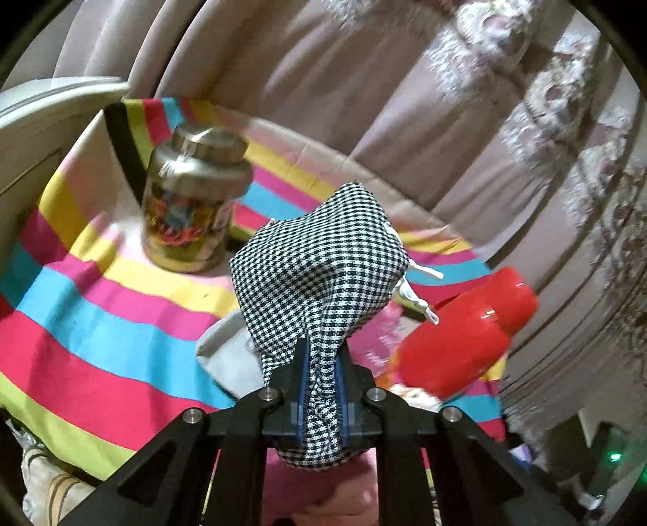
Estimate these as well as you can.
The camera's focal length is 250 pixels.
[request] Depth of the spot at x=210, y=381 from the viewer (cm)?
[reply] 21.4
[request] Where in the image do you see the black-and-white checked cloth pouch, and how far from the camera (in cm)? (Use not visible if it's out of view.)
[reply] x=323, y=267, 11.3 cm
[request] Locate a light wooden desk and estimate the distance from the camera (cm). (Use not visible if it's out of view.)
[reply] not visible
[request] Find the metal lid. Give the pixel, then the depth in cm. (Use not visible if it's out of view.)
[reply] x=210, y=145, 21.2 cm
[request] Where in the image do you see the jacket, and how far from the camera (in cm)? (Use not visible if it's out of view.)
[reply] not visible
